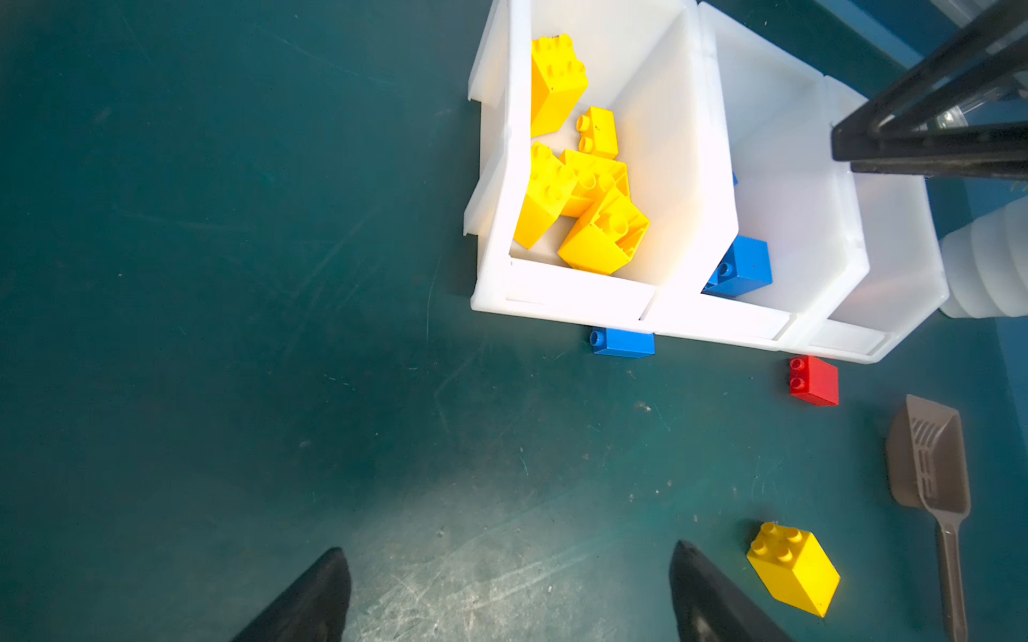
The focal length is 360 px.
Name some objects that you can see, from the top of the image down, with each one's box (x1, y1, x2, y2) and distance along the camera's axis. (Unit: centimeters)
1. white plastic bin: [464, 0, 737, 332], 23.8 cm
2. white plastic bin: [647, 3, 868, 350], 27.8 cm
3. yellow toy block: [531, 35, 588, 137], 21.3 cm
4. white plastic bin: [800, 78, 949, 363], 28.6 cm
5. yellow toy block: [576, 106, 618, 160], 25.0 cm
6. yellow toy block: [514, 143, 577, 249], 19.7 cm
7. yellow toy block: [560, 149, 630, 198], 23.2 cm
8. yellow toy block: [558, 187, 649, 275], 20.4 cm
9. blue toy block: [703, 236, 773, 297], 25.7 cm
10. blue toy block: [589, 328, 655, 358], 22.5 cm
11. red toy block: [790, 356, 839, 407], 29.4 cm
12. yellow toy block: [747, 523, 840, 618], 22.9 cm

